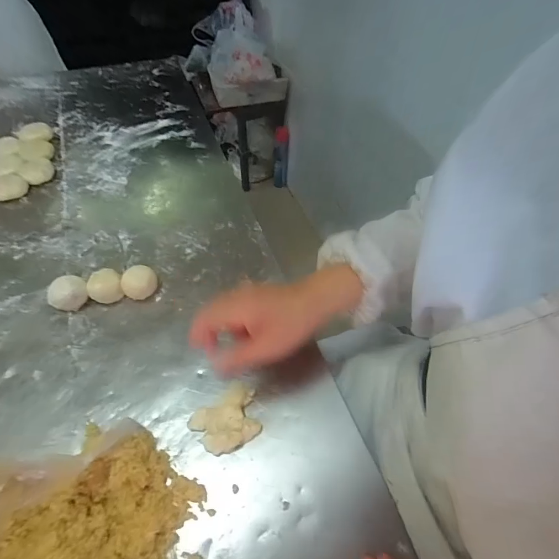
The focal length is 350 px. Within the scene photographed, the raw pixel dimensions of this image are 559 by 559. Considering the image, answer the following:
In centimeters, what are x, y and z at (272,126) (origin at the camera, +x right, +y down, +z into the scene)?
(-3.4, -70.7, 159.1)

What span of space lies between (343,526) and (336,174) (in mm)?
1489

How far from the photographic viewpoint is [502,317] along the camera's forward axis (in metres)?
0.208

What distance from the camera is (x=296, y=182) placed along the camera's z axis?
1.703 meters

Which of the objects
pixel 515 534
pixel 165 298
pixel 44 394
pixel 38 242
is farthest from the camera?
pixel 38 242

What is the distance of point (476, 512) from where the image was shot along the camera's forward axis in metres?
0.230

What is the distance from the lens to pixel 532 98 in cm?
22.2

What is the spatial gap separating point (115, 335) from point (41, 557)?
0.747 feet

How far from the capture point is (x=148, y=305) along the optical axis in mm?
467

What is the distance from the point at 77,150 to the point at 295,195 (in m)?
1.189

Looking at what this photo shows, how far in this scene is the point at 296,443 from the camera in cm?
37.3

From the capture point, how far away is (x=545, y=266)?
211 mm

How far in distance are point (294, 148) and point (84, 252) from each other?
125.6 centimetres

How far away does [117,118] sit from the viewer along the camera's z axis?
28.12 inches

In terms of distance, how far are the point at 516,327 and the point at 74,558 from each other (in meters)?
0.374

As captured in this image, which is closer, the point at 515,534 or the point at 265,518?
the point at 515,534

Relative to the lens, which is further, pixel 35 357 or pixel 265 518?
pixel 35 357

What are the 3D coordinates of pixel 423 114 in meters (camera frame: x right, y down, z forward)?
(0.528, -0.605, 1.267)

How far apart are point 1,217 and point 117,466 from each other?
0.461 m

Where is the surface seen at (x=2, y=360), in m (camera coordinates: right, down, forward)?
(-0.332, 0.097, 0.413)

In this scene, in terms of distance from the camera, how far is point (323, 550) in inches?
12.50

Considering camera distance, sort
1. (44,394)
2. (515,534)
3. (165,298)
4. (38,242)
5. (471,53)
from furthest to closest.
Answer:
(471,53), (38,242), (165,298), (44,394), (515,534)

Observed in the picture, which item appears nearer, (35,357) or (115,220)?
(35,357)
